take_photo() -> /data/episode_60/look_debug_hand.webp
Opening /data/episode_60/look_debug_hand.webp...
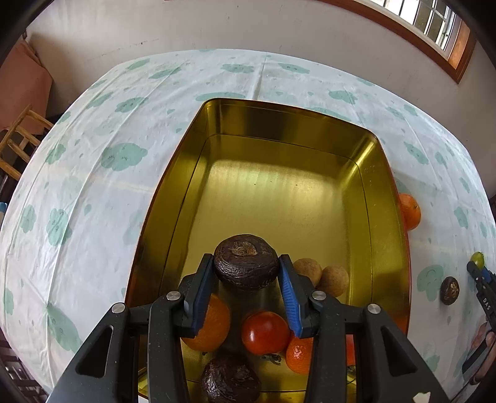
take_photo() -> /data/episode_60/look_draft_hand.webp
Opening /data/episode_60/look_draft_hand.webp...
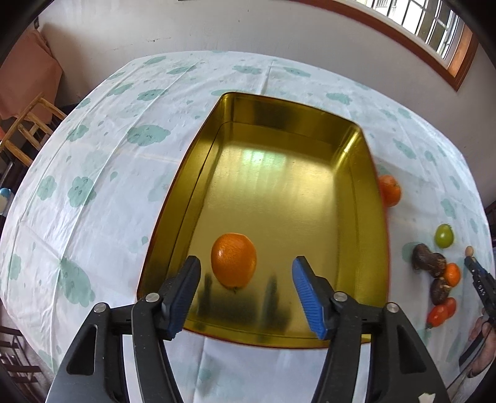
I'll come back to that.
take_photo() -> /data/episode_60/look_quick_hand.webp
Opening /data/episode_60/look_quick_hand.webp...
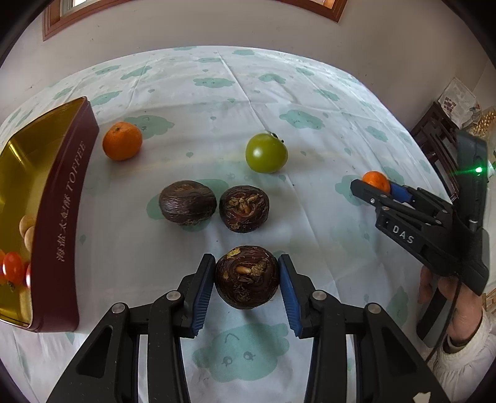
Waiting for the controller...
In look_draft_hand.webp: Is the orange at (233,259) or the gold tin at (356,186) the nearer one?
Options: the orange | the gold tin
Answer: the orange
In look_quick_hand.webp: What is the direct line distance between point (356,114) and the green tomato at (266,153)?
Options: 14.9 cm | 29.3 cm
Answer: 29.3 cm
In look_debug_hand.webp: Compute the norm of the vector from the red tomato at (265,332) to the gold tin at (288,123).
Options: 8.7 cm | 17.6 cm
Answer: 17.6 cm
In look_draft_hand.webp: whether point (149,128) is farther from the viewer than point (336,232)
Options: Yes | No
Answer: Yes
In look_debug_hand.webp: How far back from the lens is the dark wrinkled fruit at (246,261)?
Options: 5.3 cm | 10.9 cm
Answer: 10.9 cm
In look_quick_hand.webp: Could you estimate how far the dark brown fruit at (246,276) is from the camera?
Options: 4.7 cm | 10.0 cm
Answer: 10.0 cm
